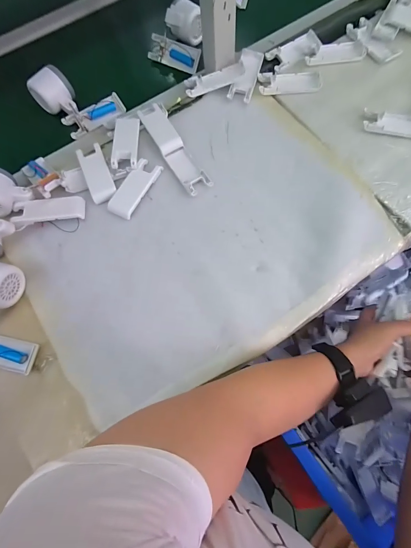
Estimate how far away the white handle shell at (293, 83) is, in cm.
48.9
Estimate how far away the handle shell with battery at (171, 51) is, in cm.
52.5
